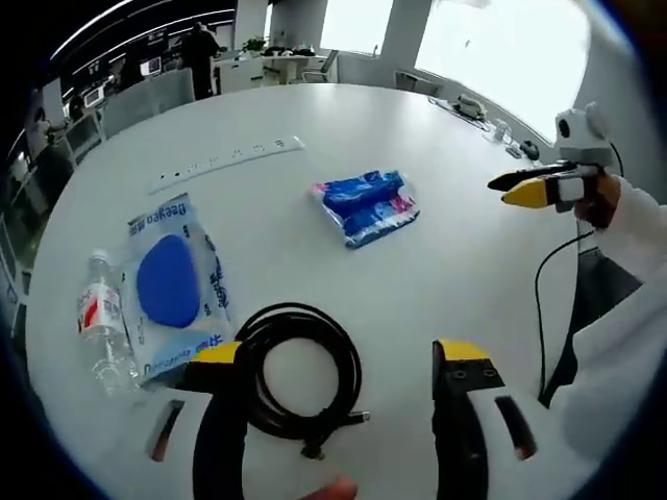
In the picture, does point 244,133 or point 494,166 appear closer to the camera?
point 244,133

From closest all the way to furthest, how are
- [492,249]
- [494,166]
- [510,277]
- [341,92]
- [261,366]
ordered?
1. [261,366]
2. [510,277]
3. [492,249]
4. [494,166]
5. [341,92]

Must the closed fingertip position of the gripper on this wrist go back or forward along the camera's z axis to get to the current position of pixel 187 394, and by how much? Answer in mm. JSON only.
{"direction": "back", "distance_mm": 71}

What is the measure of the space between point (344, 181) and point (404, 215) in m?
0.101

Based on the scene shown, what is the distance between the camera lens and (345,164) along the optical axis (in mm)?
352

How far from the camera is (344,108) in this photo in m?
0.558

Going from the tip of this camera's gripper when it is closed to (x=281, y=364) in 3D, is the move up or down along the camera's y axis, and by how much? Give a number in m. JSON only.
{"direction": "down", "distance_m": 0.046}

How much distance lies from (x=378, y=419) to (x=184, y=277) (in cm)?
22.0

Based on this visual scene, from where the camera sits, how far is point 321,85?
750 millimetres

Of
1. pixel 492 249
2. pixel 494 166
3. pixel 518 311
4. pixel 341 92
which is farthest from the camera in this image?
pixel 341 92

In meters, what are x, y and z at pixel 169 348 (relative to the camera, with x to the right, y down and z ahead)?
(-0.150, 0.089, 0.135)

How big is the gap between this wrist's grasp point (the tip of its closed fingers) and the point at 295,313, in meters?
0.071

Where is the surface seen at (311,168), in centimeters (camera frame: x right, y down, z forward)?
(-4.6, -12.5, 33.0)

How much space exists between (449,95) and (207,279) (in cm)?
252.0

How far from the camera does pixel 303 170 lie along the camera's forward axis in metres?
0.323

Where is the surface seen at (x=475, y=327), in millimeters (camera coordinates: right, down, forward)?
(153, 90, 203)

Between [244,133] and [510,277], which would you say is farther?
[244,133]

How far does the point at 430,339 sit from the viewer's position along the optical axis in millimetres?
190

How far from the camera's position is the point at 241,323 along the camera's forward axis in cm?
17.3

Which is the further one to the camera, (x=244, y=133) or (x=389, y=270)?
(x=244, y=133)

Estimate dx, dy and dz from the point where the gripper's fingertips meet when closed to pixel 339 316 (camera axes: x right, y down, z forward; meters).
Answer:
(0.002, 0.012, 0.070)

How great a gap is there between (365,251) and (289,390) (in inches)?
6.40

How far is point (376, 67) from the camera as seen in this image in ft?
3.404

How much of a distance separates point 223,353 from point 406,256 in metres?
0.215

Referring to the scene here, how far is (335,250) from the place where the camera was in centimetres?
23.9

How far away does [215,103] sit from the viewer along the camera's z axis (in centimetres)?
52.7

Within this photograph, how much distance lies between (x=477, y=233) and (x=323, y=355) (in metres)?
0.291
